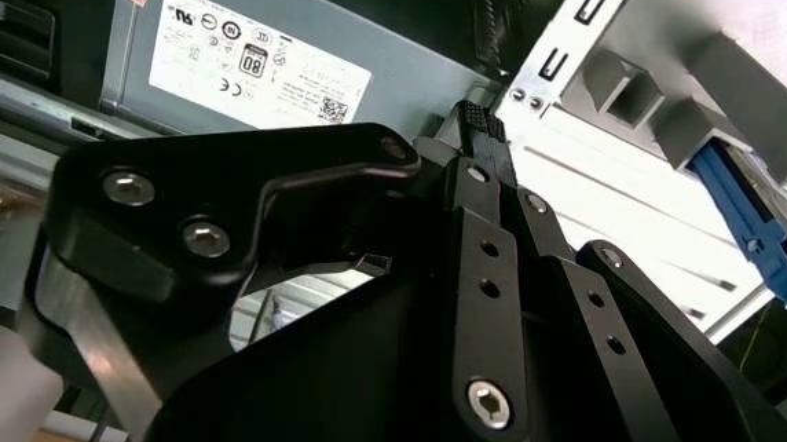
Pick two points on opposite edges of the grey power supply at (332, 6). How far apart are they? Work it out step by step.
Physical span ≈ 14.9 cm
Endpoints: (116, 2), (474, 10)
Span in pixels = sqrt((474 - 116)^2 + (10 - 2)^2) = 358 px
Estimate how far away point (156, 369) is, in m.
0.06
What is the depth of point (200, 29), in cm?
19.7
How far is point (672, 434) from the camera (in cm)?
7.1
